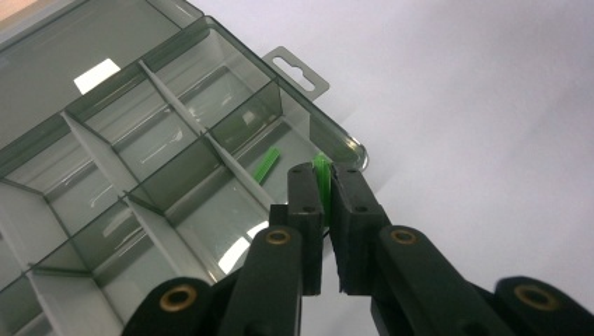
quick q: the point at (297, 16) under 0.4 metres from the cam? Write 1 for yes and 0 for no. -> 1
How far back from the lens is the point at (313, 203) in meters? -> 0.077
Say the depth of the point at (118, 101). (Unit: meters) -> 0.204
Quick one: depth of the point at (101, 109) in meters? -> 0.173
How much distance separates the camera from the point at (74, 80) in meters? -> 0.214
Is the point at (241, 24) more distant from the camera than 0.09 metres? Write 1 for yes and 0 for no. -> 1
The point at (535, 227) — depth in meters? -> 0.166
